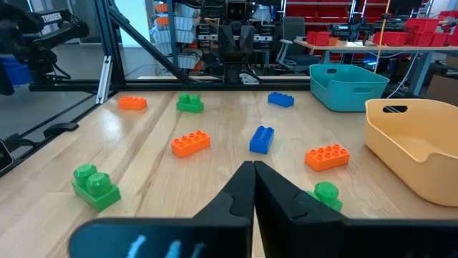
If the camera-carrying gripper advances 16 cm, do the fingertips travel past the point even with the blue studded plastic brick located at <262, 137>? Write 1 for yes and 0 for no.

0

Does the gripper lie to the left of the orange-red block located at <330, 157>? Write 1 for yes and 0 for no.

1

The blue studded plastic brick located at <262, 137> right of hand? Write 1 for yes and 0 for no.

1

